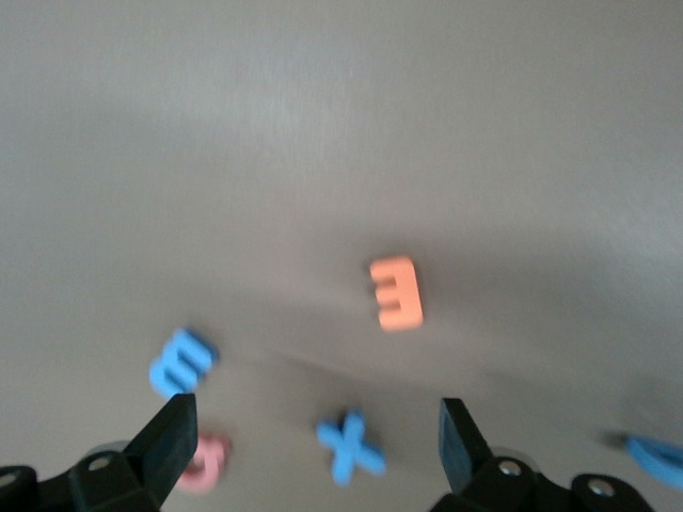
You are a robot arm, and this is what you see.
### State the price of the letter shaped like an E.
I can't tell the price of that letter from the photo.

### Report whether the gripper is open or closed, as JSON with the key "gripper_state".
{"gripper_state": "open"}

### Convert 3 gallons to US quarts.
3 US gallons is 12 US quarts.

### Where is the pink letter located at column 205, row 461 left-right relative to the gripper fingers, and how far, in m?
left: 0.067 m

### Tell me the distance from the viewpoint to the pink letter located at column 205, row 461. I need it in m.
0.227 m

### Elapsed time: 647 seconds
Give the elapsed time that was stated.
The stated elapsed time is 647 seconds.

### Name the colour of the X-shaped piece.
The X-shaped piece is blue.

